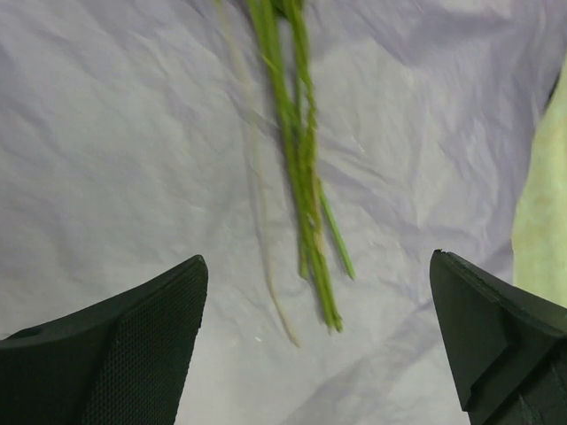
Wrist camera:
How much distance lies between the point at [331, 74] and the point at [200, 405], point to point (cm)? Answer in JSON. -> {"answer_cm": 25.7}
Looking at this photo, is the point at [119, 311] or the point at [200, 405] farther from where the picture was taken? Answer in JSON. -> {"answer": "point at [200, 405]"}
need distance the point at [529, 156] to the point at [136, 359]
(Unit: cm) Answer in JSON. -> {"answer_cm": 44.8}
how far away is the point at [277, 133] from the camera in this shot
(Unit: cm) Answer in JSON. -> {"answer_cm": 27.8}
Measure the point at [119, 311] to the point at [277, 133], straight line. (Unit: cm) Answer in JSON. -> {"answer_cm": 20.5}
How far away does the point at [529, 156] sit from the point where this was shot (cm)? Answer in JSON. -> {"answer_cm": 40.2}
distance from camera to the point at [136, 359] (cm)? Answer in JSON. -> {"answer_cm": 9.4}
Range to the point at [273, 359] (cm)? Answer in JSON. -> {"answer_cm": 28.2}
